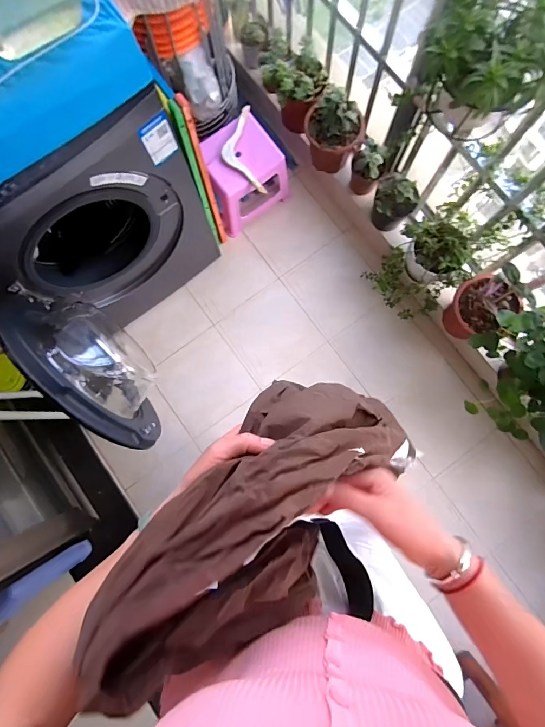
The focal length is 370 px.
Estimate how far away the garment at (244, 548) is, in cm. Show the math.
Opposite edges: (373, 398), (100, 714)
True size ≈ 39.3 cm
Size in the image = √((373 − 100)² + (714 − 398)²) = 418 px
Depth = focal length × true size / size in the image = 370 × 39.3 / 418 = 34.8 cm
